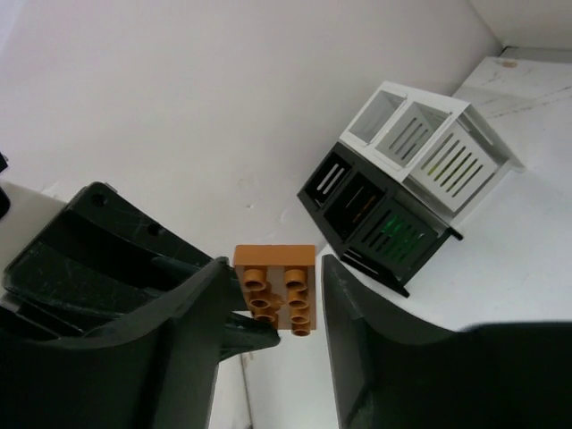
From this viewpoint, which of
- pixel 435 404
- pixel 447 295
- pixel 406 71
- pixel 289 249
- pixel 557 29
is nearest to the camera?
pixel 435 404

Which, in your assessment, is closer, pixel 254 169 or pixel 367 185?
pixel 367 185

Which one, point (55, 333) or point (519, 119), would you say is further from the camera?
point (519, 119)

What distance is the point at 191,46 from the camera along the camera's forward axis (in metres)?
0.473

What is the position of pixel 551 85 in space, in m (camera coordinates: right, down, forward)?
(0.336, -0.167, 0.444)

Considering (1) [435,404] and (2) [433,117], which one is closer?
(1) [435,404]

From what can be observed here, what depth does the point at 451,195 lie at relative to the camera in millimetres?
422

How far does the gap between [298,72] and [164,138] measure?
221 mm

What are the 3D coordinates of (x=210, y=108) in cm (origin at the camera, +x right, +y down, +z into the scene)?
(-11.3, -15.9, 51.7)

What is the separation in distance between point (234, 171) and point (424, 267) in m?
0.319

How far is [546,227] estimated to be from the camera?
0.367 metres

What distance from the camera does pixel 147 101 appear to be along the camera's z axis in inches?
19.35

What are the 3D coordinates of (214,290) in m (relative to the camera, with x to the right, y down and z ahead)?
(-0.025, 0.025, 0.120)

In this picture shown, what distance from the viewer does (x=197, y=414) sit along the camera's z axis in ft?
0.324

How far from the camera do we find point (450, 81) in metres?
0.586

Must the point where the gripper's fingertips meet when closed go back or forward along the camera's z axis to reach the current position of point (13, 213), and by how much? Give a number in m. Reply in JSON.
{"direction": "forward", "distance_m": 0.026}

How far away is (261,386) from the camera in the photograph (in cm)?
61.9

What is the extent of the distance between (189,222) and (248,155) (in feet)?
0.494

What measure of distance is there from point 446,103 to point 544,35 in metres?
0.237

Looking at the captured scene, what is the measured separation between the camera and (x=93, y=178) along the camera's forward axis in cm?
52.2

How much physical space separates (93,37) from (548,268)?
1.923 ft

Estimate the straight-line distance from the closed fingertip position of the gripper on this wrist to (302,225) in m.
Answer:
0.502

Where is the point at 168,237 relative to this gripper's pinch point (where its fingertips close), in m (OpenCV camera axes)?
(-0.059, -0.008, 0.041)

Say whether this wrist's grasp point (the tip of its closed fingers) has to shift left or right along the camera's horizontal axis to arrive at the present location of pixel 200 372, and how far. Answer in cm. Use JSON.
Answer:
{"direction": "left", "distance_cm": 2.0}

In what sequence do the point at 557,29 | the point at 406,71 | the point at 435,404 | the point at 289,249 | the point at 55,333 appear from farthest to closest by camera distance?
the point at 406,71, the point at 557,29, the point at 55,333, the point at 289,249, the point at 435,404

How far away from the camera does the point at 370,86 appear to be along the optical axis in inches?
21.93

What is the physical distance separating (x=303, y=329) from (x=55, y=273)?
116 millimetres
